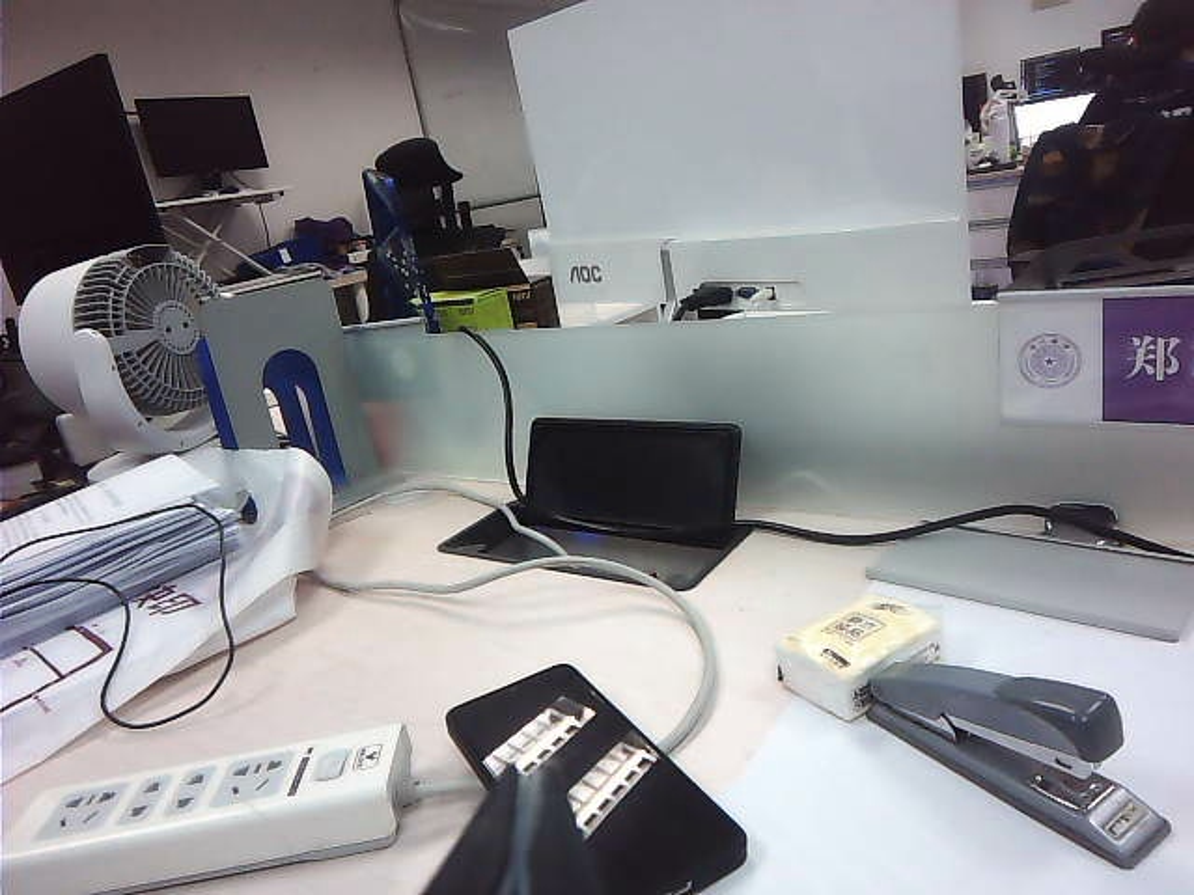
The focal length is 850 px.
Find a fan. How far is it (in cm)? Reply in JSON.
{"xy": [109, 325], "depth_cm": 95.0}
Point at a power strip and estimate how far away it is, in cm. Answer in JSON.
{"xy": [312, 800], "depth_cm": 40.8}
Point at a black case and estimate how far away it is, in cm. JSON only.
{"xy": [665, 839], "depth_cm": 37.2}
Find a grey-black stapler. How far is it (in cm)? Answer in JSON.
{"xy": [1027, 737], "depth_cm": 36.2}
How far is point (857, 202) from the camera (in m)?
0.737
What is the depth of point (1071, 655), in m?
0.464
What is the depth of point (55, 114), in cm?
136.1
